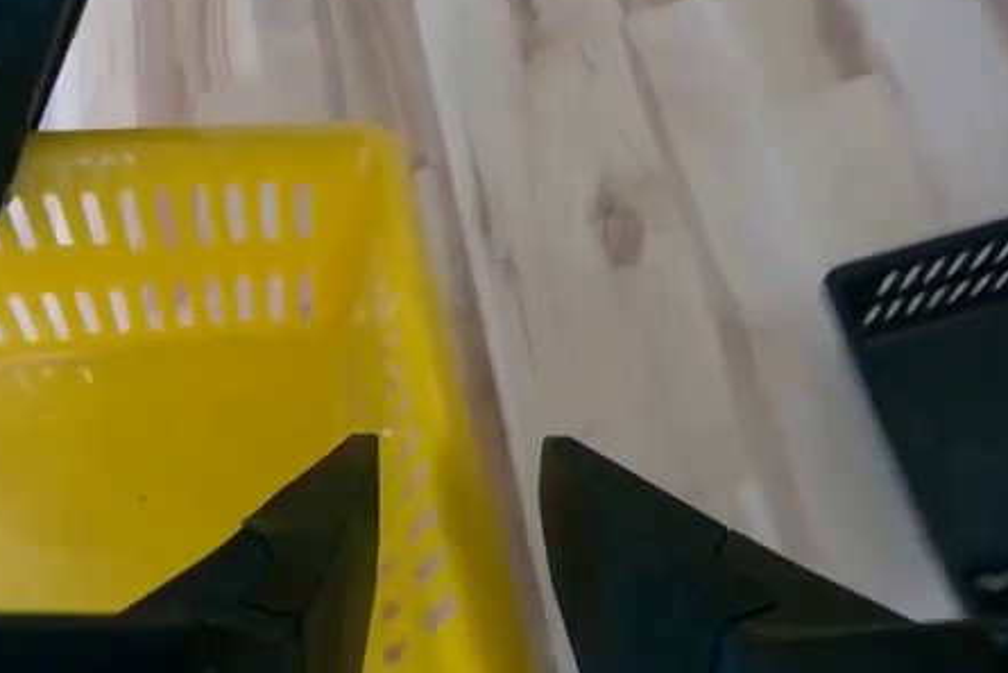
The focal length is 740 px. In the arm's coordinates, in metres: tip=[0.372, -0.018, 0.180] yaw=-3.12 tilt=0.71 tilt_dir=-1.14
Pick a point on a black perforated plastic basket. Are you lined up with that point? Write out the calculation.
Black perforated plastic basket: pixel (981, 313)
Spot straight below the gripper: (595, 530)
Offset right in the image: about 0.142 m
Offset up in the image: about 0.074 m
Image right, in the arm's axes = (cos(yaw), sin(yaw)) = (cos(-3.12), sin(-3.12)) = (-1.000, -0.022)
Image up, in the arm's axes = (-sin(yaw), cos(yaw)) = (0.022, -1.000)
Move = offset right * image right + offset up * image up = 0.142 * (-1.000, -0.022) + 0.074 * (0.022, -1.000) = (-0.140, -0.077) m
New position = tip + move = (0.372, -0.018) + (-0.140, -0.077) = (0.232, -0.095) m
Distance to move = sqrt((-0.140)^2 + (-0.077)^2) = 0.160 m
Lined up (within 0.02 m)? 0.160 >= 0.02, so no
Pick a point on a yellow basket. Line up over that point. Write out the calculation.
Yellow basket: pixel (1, 409)
Spot straight below the gripper: (595, 530)
Offset right in the image: about -0.141 m
Offset up in the image: about 0.028 m
Image right, in the arm's axes = (cos(yaw), sin(yaw)) = (cos(-3.12), sin(-3.12)) = (-1.000, -0.022)
Image up, in the arm's axes = (-sin(yaw), cos(yaw)) = (0.022, -1.000)
Move = offset right * image right + offset up * image up = -0.141 * (-1.000, -0.022) + 0.028 * (0.022, -1.000) = (0.142, -0.025) m
New position = tip + move = (0.372, -0.018) + (0.142, -0.025) = (0.514, -0.043) m
Distance to move = sqrt(0.142^2 + (-0.025)^2) = 0.144 m
Lined up before the move (within 0.02 m)? 0.144 >= 0.02, so no
